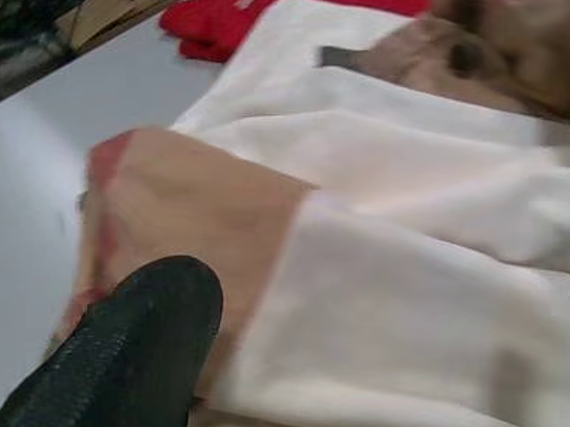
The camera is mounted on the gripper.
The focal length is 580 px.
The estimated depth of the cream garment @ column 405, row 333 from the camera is 126 mm.
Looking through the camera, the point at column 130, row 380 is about 69 mm away.
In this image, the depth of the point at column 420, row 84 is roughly 174 mm.
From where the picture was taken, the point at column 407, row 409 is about 120 mm away.
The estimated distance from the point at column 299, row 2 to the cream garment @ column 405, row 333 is 214 mm.
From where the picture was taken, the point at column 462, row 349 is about 123 mm away.
